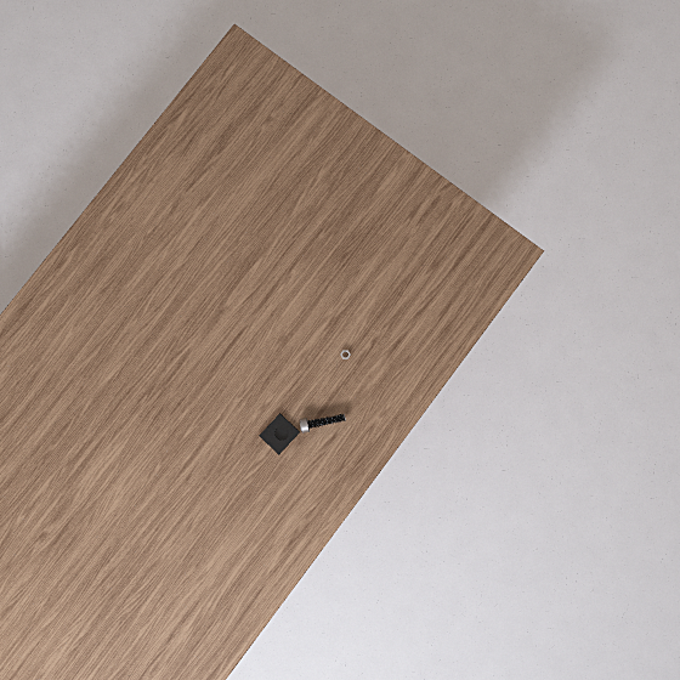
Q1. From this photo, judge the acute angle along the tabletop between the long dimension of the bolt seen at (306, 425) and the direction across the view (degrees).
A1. 11

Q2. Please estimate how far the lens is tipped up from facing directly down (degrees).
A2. 4

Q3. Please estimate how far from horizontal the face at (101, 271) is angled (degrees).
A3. 0

